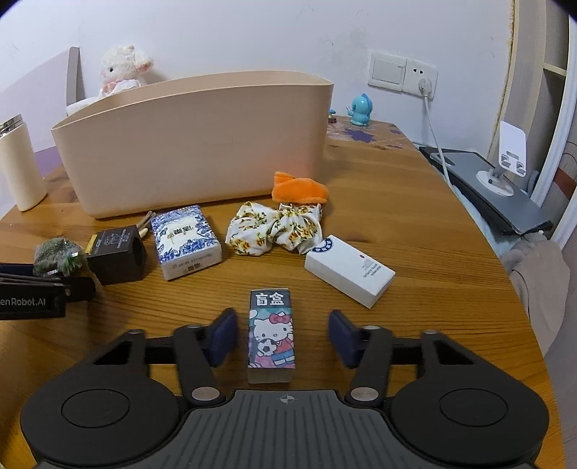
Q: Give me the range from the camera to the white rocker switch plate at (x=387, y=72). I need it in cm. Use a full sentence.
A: The camera sees the white rocker switch plate at (x=387, y=72) at a depth of 47.4 cm.
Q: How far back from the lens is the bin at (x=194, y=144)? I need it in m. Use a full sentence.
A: Measured from the camera, the bin at (x=194, y=144) is 0.200 m away.
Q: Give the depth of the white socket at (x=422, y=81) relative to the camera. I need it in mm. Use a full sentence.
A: Looking through the camera, the white socket at (x=422, y=81) is about 468 mm away.
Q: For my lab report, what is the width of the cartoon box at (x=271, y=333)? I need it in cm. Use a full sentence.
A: The true width of the cartoon box at (x=271, y=333) is 2.3 cm.
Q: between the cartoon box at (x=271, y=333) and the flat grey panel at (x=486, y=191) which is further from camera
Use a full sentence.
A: Of the cartoon box at (x=271, y=333) and the flat grey panel at (x=486, y=191), the one with the larger depth is the flat grey panel.
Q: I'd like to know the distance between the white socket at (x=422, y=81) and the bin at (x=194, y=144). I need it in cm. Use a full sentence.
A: The bin at (x=194, y=144) lies at a distance from the white socket at (x=422, y=81) of about 55.4 cm.
